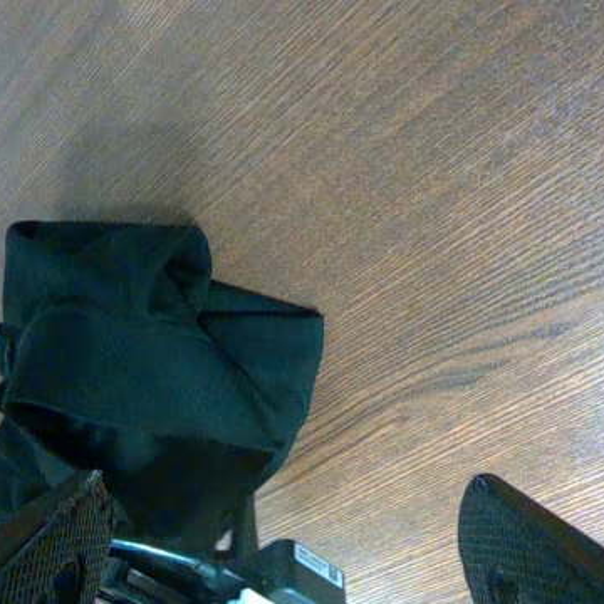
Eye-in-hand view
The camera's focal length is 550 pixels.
[INFO] the small white tag at 309,559 axial distance ahead of gripper: 9.4cm
[INFO] alignment offset from the gripper's centerline to the small white tag at 309,559: 1.1cm to the right; 12.7cm down
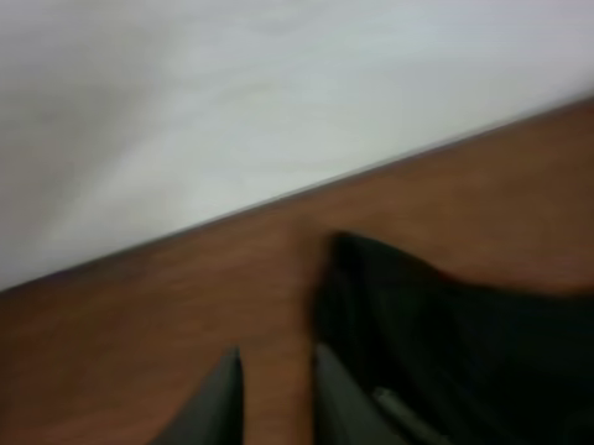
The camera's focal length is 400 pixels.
[INFO] the black cloth at 520,368 axial distance ahead of gripper: 6.6cm
[INFO] alignment offset from the gripper's centerline to the black cloth at 520,368: 11.2cm to the right; 7.1cm down
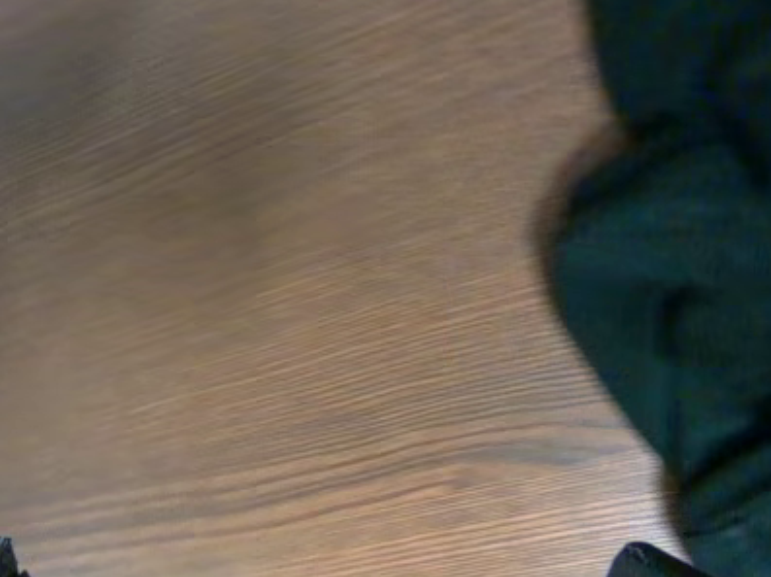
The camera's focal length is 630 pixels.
[INFO] the dark cloth at 748,272 axial distance ahead of gripper: 15.4cm
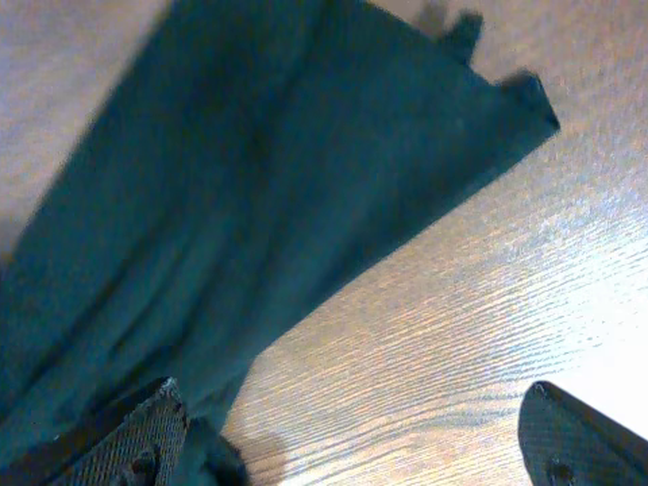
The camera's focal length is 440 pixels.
[INFO] the dark cloth at 303,128 axial distance ahead of gripper: 19.1cm
